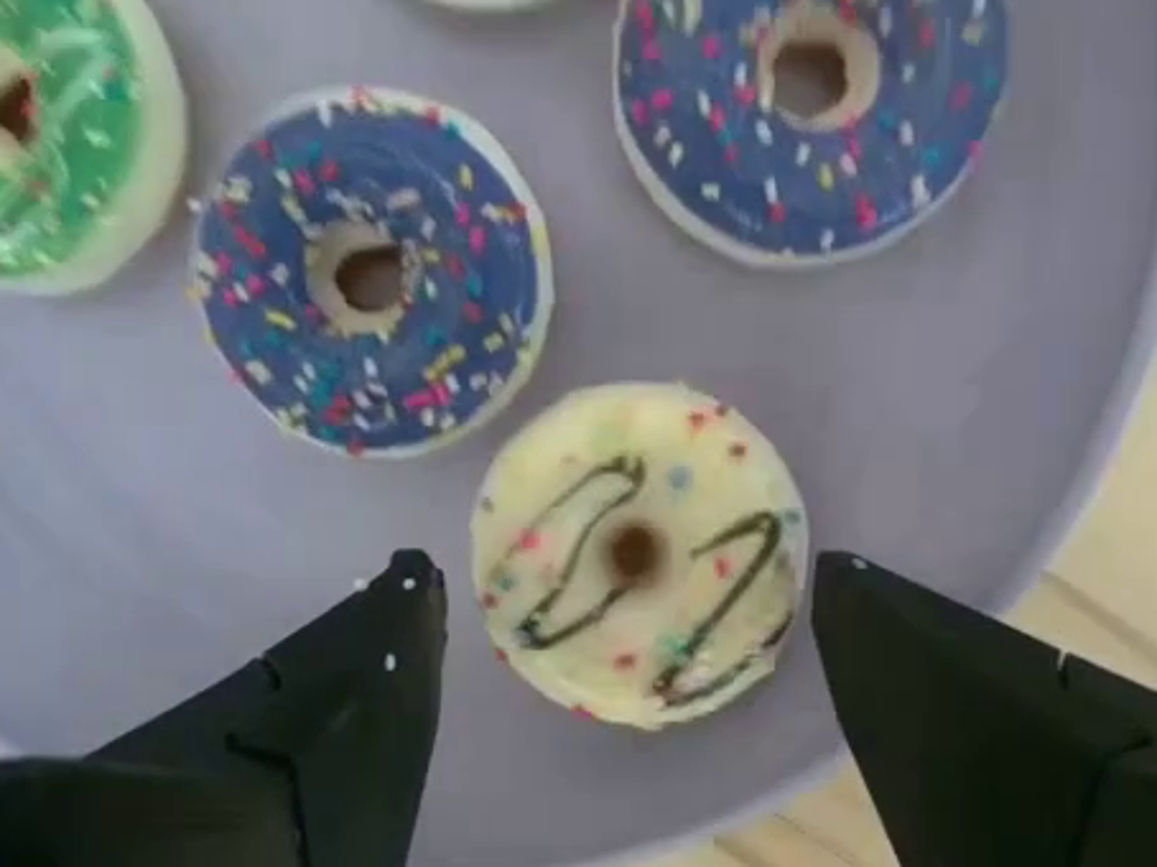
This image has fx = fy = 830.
### Measure the width of the round sprinkled donut at [383, 363] from the image. In cm, please.
4.9cm

